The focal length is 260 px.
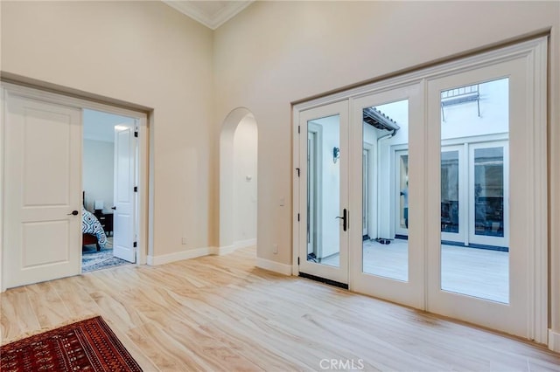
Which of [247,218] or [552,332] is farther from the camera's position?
[247,218]

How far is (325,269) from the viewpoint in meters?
3.63

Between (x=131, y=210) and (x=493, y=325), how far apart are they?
17.1ft

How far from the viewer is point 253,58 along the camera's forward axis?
14.9ft

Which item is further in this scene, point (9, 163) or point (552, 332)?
point (9, 163)

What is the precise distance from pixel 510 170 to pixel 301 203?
2.40 m

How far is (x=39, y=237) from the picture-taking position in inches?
143

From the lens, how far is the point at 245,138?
626 cm

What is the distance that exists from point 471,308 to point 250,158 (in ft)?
16.6

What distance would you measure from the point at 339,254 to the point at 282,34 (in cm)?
348

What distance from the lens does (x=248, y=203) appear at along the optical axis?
6.31 m

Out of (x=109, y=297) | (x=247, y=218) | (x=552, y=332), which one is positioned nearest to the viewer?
(x=552, y=332)

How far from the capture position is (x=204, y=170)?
17.1ft

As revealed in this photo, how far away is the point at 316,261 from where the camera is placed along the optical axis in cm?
377

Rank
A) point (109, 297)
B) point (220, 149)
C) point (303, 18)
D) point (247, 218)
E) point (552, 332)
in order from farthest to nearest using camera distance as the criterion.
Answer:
point (247, 218) → point (220, 149) → point (303, 18) → point (109, 297) → point (552, 332)

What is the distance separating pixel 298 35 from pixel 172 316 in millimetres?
4058

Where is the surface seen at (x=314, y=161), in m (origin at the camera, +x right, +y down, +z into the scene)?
(0.51, -0.36, 3.82)

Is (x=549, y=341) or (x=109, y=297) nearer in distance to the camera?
(x=549, y=341)

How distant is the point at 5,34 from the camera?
3.13m

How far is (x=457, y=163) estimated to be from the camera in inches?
104

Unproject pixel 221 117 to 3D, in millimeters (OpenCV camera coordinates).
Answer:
(-1165, -1375, 5160)

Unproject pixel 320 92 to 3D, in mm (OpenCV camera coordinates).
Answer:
(570, -1317, 3609)

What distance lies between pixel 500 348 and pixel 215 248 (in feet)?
14.5
